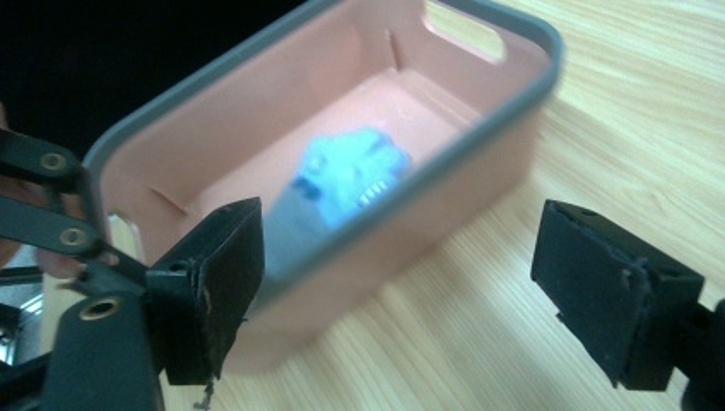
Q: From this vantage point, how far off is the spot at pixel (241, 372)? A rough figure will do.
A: 0.21 metres.
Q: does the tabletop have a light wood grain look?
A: yes, it has a light wood grain look.
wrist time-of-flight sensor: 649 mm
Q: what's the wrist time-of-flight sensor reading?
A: it's reading 649 mm.
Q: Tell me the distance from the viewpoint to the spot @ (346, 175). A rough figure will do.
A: Somewhere near 0.26 metres.
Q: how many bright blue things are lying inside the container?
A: there's one bright blue thing in it.
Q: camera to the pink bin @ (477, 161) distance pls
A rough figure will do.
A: Looks like 0.19 metres.
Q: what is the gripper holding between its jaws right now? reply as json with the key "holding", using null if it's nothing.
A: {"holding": null}
